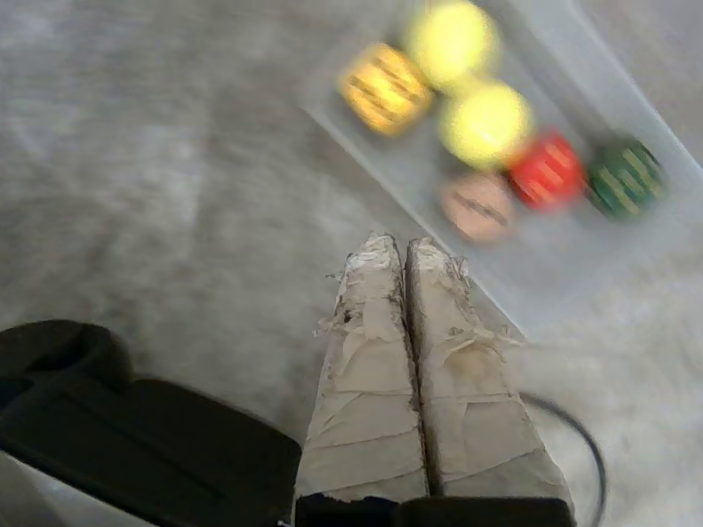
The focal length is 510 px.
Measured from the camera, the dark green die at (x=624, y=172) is 38.5cm away.
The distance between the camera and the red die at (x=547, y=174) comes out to 38.8cm.
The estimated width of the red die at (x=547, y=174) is 5.0cm.
